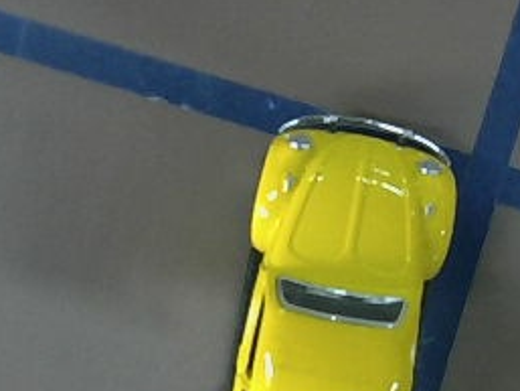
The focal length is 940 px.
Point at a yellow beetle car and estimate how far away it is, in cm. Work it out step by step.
Position in the image: (355, 207)
Opposite edges: (241, 329), (413, 357)
Apparent size = √((413 - 241)² + (357 - 329)²) = 174 px
Physical size ≈ 3.7 cm
Depth = focal length · physical size / apparent size = 940 · 3.7 / 174 = 20.0 cm
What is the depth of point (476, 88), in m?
0.221
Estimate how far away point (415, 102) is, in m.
0.221
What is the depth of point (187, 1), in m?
0.216
